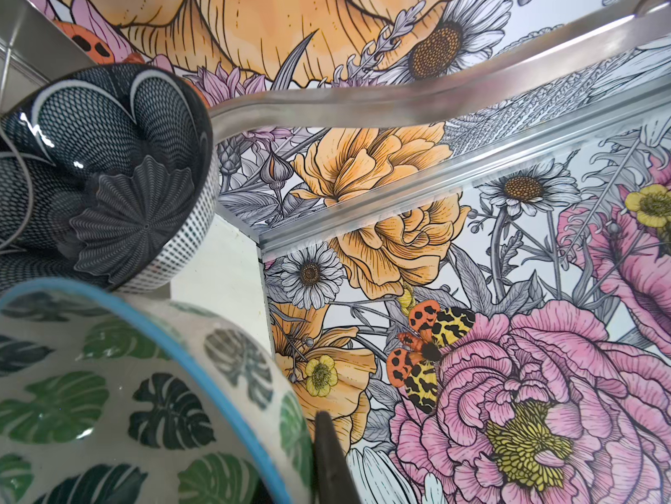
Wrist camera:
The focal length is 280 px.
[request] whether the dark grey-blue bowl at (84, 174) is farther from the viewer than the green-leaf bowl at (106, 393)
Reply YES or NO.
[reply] YES
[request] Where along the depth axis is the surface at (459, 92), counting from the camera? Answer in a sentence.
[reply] Relative to the camera, the surface at (459, 92) sits at a depth of 14.7cm.
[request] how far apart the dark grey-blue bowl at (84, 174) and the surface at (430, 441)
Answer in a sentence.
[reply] The estimated distance from the surface at (430, 441) to the dark grey-blue bowl at (84, 174) is 47.7cm.
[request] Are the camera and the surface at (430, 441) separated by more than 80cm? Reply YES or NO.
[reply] NO
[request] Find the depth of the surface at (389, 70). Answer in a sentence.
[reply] From where the picture was taken, the surface at (389, 70) is about 31.1cm away.
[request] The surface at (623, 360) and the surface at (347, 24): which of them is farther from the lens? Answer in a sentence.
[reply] Between the surface at (623, 360) and the surface at (347, 24), the one lying at greater depth is the surface at (623, 360).
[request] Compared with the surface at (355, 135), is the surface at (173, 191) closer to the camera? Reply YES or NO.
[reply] YES
